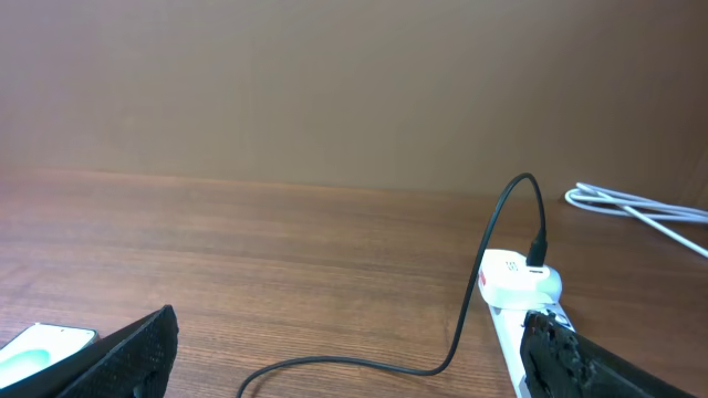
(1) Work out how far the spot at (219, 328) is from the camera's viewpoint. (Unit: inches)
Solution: Approximately 13.3 in.
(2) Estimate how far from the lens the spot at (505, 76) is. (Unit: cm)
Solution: About 54.9 cm from the camera.
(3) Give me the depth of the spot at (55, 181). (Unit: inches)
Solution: Roughly 24.9 in from the viewpoint.
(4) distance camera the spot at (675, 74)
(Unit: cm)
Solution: 52.5 cm from the camera.
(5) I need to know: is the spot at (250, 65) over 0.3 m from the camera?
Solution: Yep.
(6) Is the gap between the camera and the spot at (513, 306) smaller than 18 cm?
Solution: Nope.
